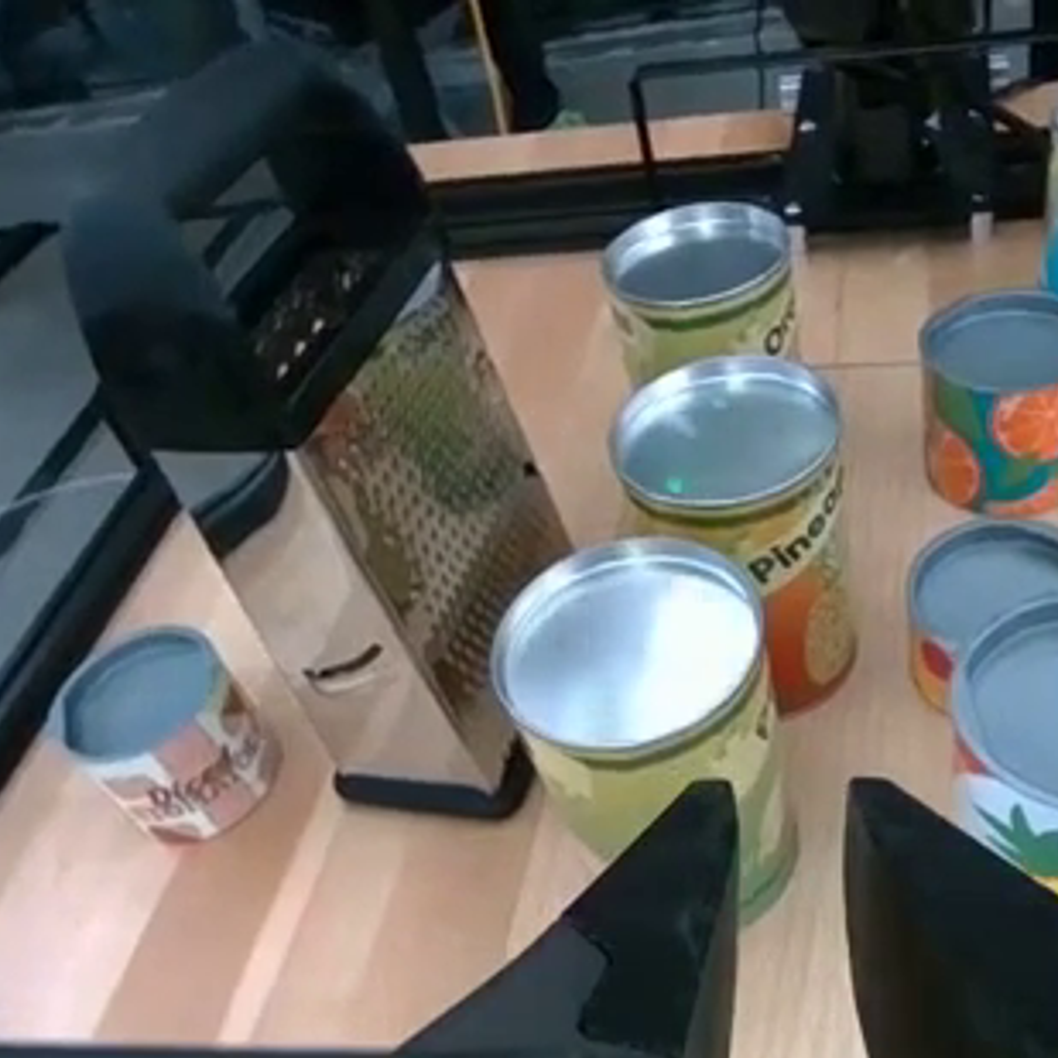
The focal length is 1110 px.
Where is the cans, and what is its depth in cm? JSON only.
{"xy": [641, 700], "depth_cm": 26.2}
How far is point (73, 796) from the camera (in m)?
0.458
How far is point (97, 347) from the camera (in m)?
0.289
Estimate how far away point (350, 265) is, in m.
0.339
